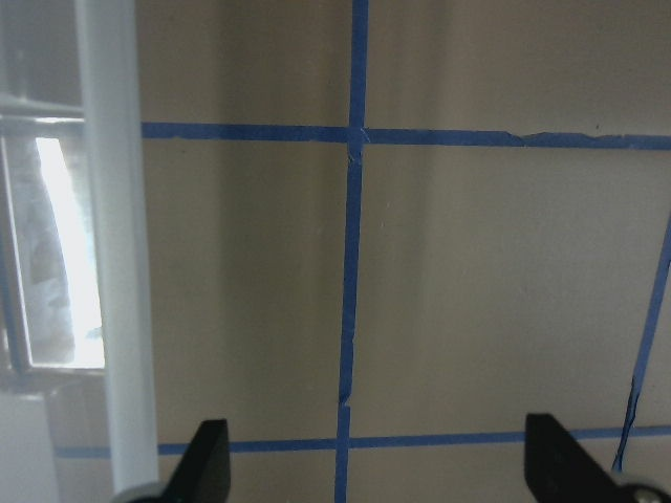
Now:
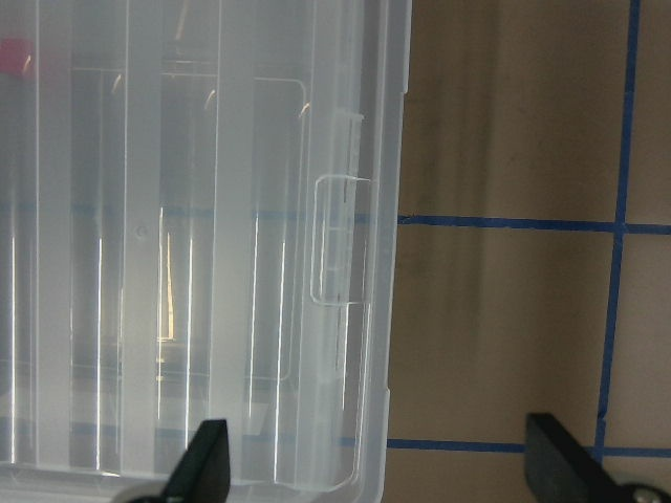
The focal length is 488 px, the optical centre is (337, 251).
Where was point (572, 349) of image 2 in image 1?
[297, 317]
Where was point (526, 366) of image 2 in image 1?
[232, 342]
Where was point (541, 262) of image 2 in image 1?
[238, 192]
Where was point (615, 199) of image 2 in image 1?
[348, 89]
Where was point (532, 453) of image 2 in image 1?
on the gripper
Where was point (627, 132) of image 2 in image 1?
out of view
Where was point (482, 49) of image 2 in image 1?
out of view
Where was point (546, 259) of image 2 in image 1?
[245, 187]
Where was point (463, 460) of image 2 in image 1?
[159, 466]
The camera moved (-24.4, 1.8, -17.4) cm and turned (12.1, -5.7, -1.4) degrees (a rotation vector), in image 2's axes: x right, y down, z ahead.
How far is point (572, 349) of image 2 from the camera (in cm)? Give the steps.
Match in image 1: (297, 317)
Lens distortion: small
With the camera's turn undone = (297, 317) rotated by (-12.1, 5.7, 1.4) degrees = (342, 426)
Shift in x = 342 - 572 = -230 px
Pixels from centre = 342 - 337 = 5 px
Depth = (focal length × move right - pixels from centre × move ahead) / shift = (488 × (-24.4) - 5 × (-17.4)) / (-230) = (-11907.2 - (-87)) / (-230) = -11820.2 / (-230) = 51.4 cm
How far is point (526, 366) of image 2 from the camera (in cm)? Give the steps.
Match in image 1: (232, 342)
Lens distortion: small
With the camera's turn undone = (232, 342) rotated by (-12.1, 5.7, 1.4) degrees = (273, 450)
Shift in x = 273 - 526 = -253 px
Pixels from centre = 273 - 337 = -64 px
Depth = (focal length × move right - pixels from centre × move ahead) / shift = (488 × (-24.4) - (-64) × (-17.4)) / (-253) = (-11907.2 - 1113.6) / (-253) = -13020.8 / (-253) = 51.5 cm
